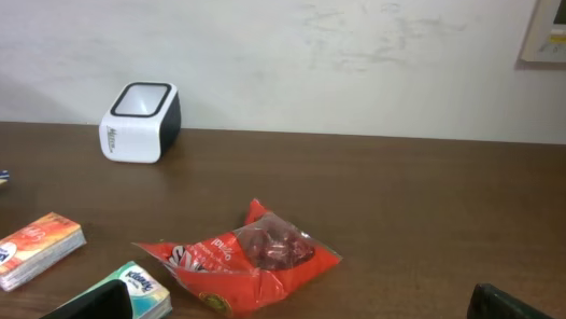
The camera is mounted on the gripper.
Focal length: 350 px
Can you tell me whether the scanner or the red packet is closer to the camera?
Answer:
red packet
In the actual world, the red packet at column 248, row 261 is how far from the scanner at column 141, row 122? Report lengths in millimeters.
Answer:
307
the scanner, width
Report lengths in millimeters.
Answer:
129
For this image, determine the depth of the orange box. Report lengths in millimeters.
Answer:
316
